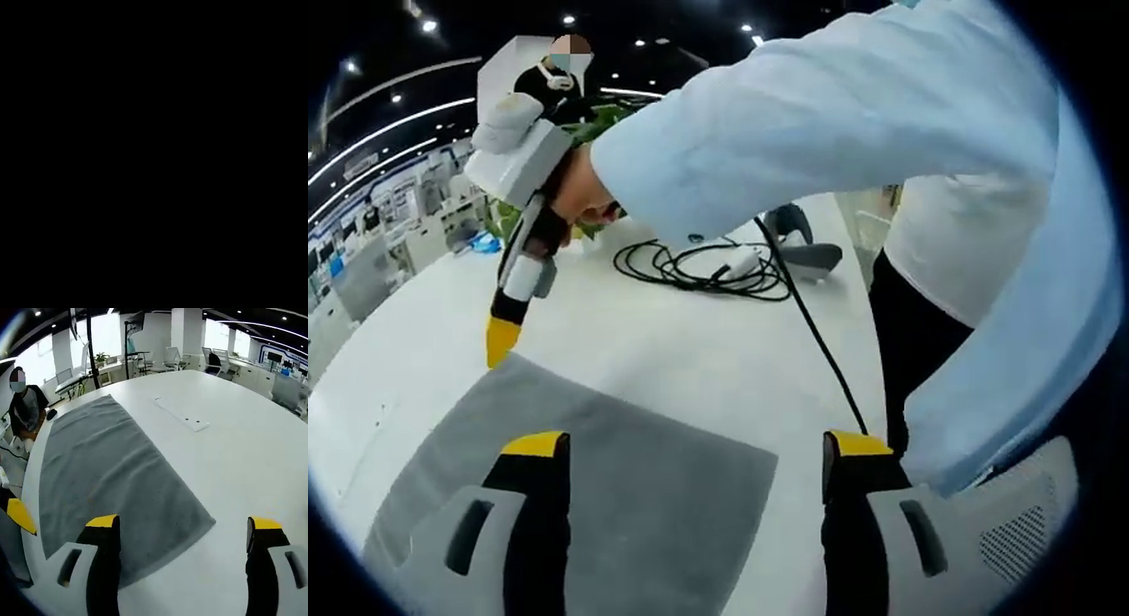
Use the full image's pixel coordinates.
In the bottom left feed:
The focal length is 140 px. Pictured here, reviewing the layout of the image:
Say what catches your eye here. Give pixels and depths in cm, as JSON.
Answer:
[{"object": "grey towel", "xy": [106, 484], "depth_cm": 25.3}, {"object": "white table", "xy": [244, 455], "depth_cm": 25.7}, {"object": "flat white strip", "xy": [183, 414], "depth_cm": 39.5}]

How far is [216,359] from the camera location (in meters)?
1.788

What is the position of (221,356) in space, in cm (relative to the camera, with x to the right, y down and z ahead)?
(119.9, -208.3, 179.8)

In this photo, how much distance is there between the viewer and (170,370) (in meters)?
2.644

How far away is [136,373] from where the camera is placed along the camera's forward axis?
212.1 centimetres

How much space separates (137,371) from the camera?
6.910 feet

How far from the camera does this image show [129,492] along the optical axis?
9.33 inches

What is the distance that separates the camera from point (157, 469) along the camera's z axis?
26.4 cm

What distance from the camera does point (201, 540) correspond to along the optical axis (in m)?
0.165

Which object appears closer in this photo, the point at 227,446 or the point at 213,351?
the point at 227,446

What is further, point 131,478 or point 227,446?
point 227,446

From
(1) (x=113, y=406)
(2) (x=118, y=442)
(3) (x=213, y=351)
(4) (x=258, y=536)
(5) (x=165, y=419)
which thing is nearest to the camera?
(4) (x=258, y=536)

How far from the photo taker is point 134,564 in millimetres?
154

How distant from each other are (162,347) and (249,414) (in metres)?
5.069

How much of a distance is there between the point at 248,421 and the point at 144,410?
34.8 cm

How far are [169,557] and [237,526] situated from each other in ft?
0.379

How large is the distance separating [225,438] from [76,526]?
38.2 cm

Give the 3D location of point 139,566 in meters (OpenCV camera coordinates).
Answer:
(-0.029, 0.150, 0.151)
